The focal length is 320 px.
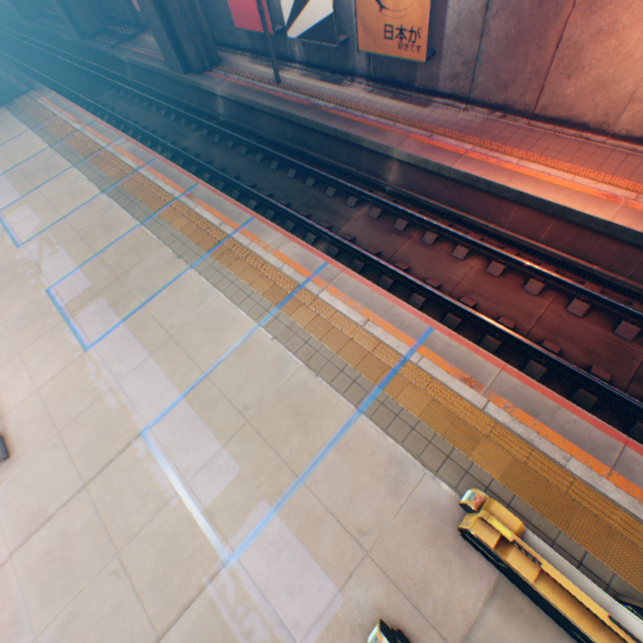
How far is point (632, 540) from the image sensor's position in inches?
177

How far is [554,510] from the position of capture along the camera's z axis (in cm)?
481

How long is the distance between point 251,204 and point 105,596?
10.9 meters

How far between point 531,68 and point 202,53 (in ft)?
46.3

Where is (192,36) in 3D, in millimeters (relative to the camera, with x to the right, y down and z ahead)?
(-5879, -12971, 14641)

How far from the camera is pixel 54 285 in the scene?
30.9ft

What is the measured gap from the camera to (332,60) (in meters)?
12.7

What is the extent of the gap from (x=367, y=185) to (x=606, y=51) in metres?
6.57

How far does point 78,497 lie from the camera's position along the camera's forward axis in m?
6.11

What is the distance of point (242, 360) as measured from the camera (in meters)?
7.04

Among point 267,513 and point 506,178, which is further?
point 506,178

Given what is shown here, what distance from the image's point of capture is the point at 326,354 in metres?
6.80

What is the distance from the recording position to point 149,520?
5688 millimetres

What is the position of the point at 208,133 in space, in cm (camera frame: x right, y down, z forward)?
(-525, -874, 1492)

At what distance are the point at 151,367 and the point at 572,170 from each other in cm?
1147

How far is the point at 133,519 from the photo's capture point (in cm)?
574

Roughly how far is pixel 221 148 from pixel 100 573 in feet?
48.7

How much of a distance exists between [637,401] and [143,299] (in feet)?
36.7

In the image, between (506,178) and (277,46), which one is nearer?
(506,178)

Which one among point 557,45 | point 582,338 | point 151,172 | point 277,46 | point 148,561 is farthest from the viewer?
point 277,46

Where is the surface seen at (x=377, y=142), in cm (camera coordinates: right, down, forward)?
(180, -579, 1038)

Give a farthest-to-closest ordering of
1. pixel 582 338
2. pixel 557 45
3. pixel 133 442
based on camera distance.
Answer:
pixel 557 45, pixel 582 338, pixel 133 442

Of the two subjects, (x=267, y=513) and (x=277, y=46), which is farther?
(x=277, y=46)
